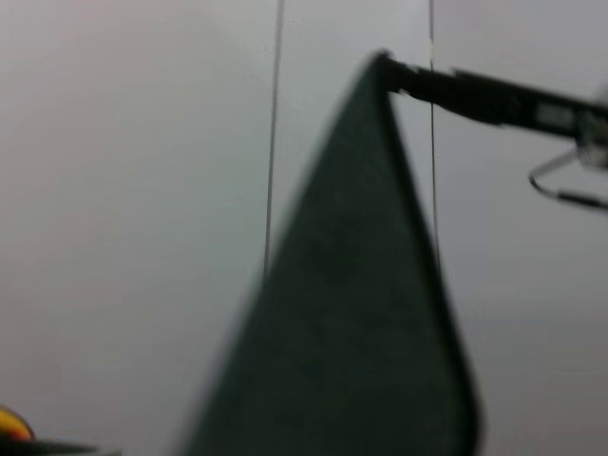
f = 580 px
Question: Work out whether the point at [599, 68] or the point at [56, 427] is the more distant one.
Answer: the point at [599, 68]

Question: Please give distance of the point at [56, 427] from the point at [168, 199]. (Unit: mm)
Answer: 223 mm

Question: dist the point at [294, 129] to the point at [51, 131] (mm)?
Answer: 299 mm

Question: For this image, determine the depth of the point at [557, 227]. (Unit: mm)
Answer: 856 mm

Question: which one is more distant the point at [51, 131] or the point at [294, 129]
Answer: the point at [294, 129]

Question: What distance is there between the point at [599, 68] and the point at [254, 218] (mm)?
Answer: 606 mm

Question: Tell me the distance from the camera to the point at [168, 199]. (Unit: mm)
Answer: 567 mm

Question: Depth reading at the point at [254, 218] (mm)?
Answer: 643 mm

